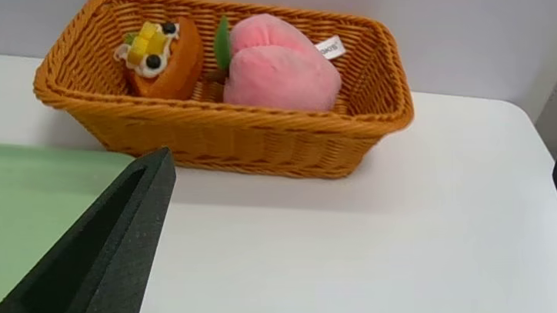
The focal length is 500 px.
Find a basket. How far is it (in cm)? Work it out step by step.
Location: (231, 138)
Edge pixels: (41, 65), (412, 106)
Size in the image = √((412 - 41)² + (106 - 65)²) = 373 px
Physical size ≈ 29.0 cm
Depth = focal length · physical size / size in the image = 500 · 29.0 / 373 = 38.9 cm
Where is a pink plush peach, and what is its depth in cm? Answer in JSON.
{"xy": [282, 76], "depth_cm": 40.7}
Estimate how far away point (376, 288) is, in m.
0.38
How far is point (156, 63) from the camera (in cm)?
44.4
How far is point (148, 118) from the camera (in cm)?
36.5
